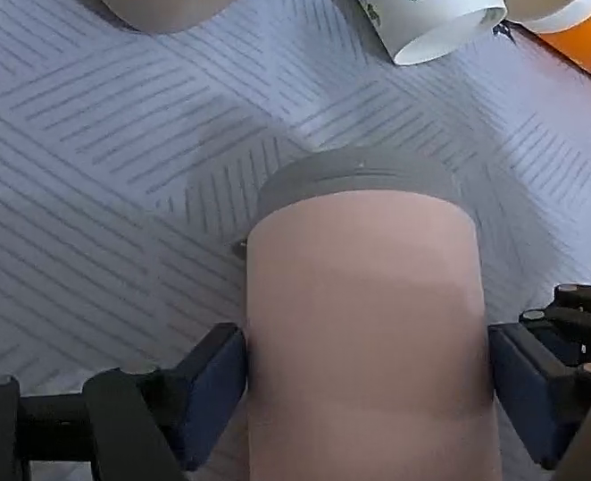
**what is distance of pixel x=121, y=388 to the camera**
10.2 centimetres

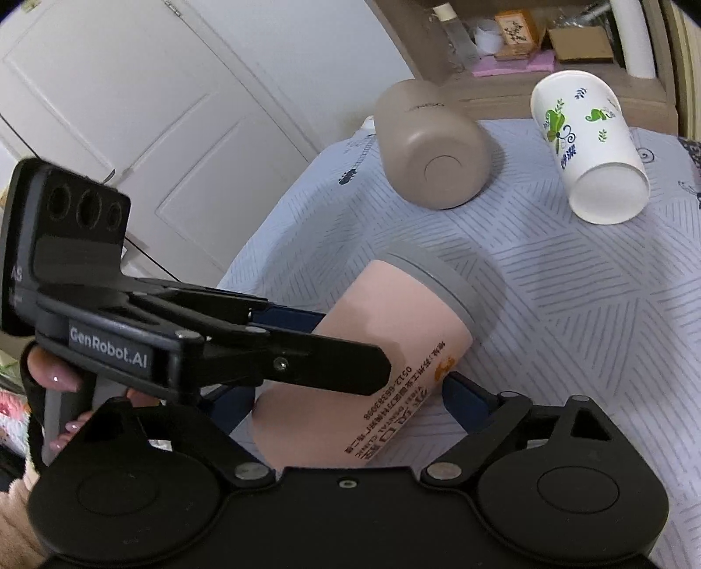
**what is distance of pixel x=261, y=424 to the camera**
13.3 centimetres

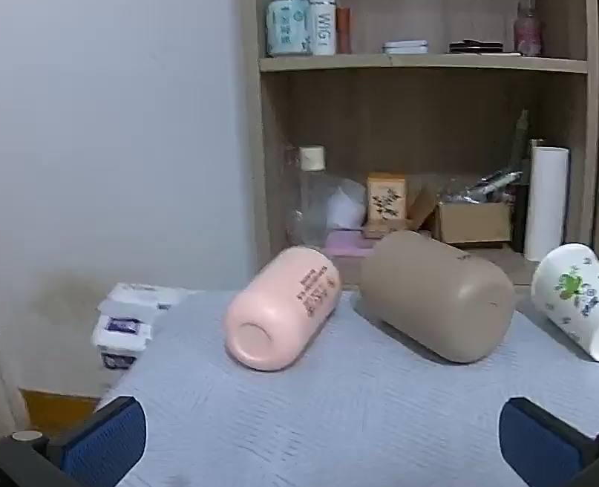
**what is distance of pixel x=188, y=240 to the camera**
122.1 centimetres

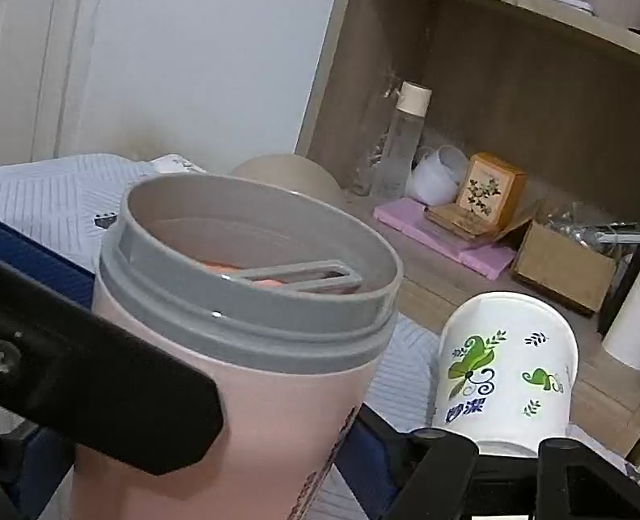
**what is distance of pixel x=1, y=105 to the camera**
121.9 centimetres

